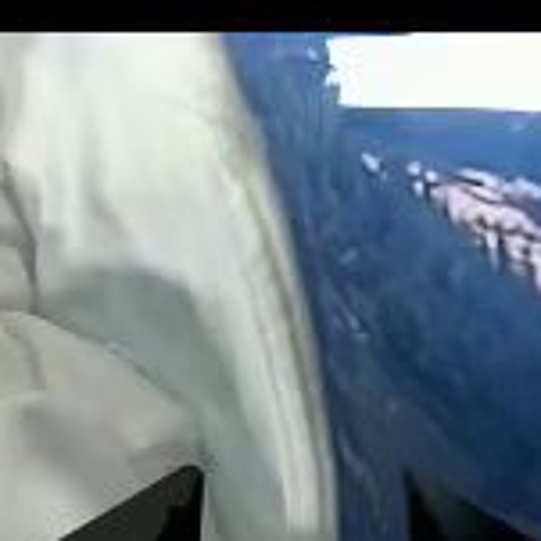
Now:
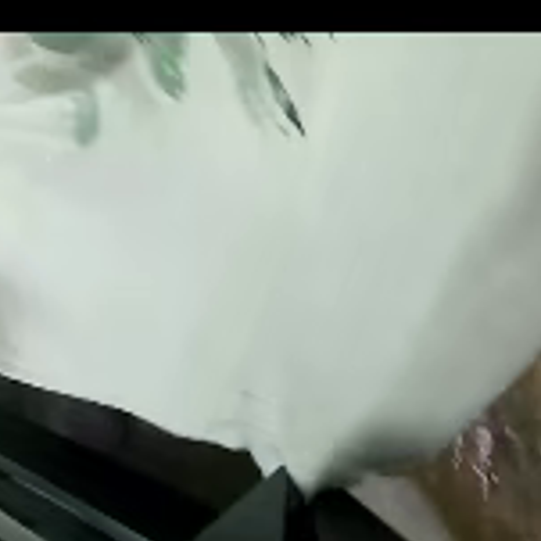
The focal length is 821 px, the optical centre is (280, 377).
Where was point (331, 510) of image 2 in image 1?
on the gripper
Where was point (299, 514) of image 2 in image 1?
on the gripper
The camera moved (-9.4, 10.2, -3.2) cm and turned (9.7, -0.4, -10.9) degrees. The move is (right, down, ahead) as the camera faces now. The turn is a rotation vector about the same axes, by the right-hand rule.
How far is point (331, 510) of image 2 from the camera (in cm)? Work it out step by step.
Same point in image 1: it moves with the camera, so can't triangulate
Depth by eye ≈ 14.0 cm
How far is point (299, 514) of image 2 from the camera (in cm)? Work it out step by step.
Same point in image 1: it moves with the camera, so can't triangulate
Depth by eye ≈ 14.7 cm
